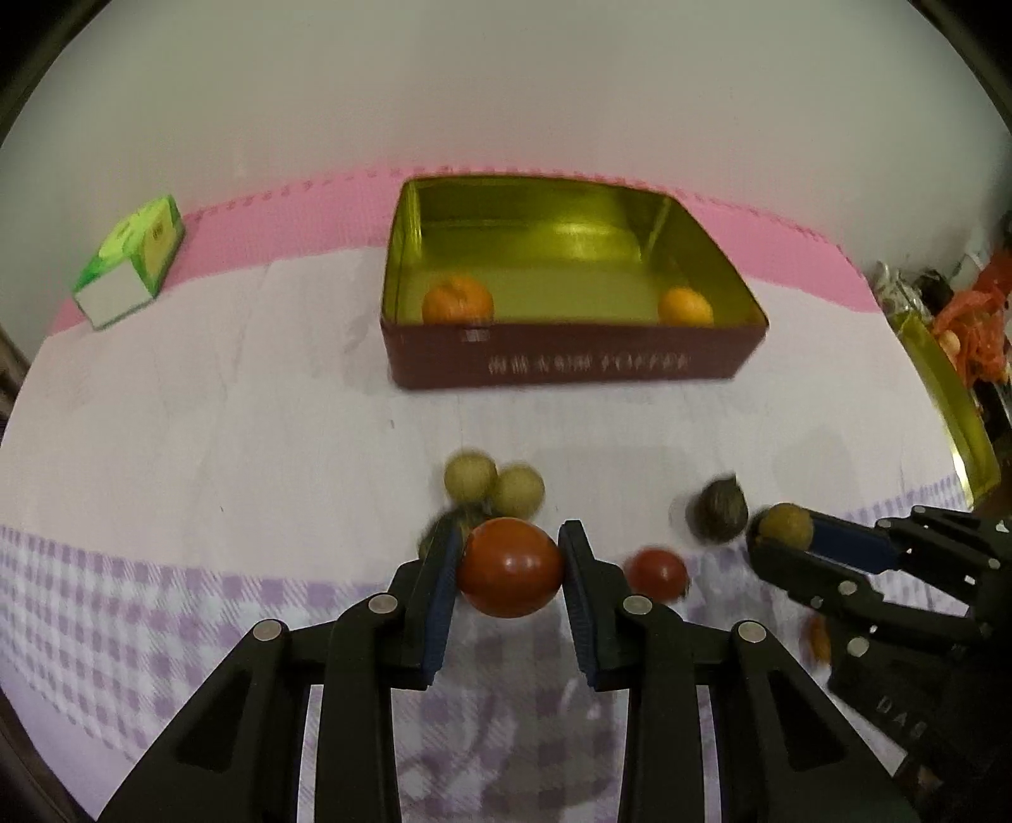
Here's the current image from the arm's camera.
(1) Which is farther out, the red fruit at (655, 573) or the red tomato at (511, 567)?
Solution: the red fruit
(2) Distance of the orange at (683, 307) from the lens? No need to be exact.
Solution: 23 cm
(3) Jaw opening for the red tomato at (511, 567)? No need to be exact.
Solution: 3 cm
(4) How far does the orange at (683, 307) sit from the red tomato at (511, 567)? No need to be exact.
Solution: 21 cm
